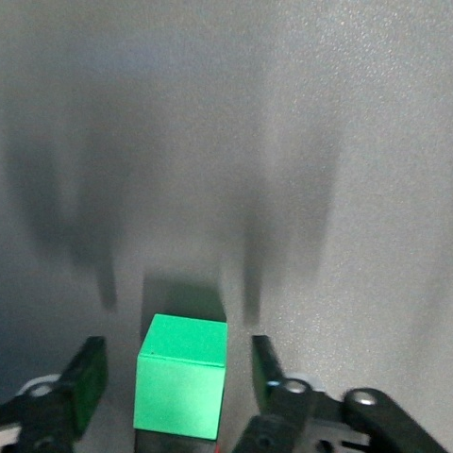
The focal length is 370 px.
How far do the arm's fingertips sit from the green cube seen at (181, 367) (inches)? 1.1 in
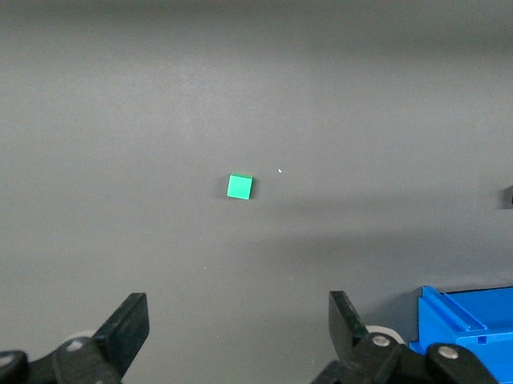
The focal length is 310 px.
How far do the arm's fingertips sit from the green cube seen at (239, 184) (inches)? 14.3 in
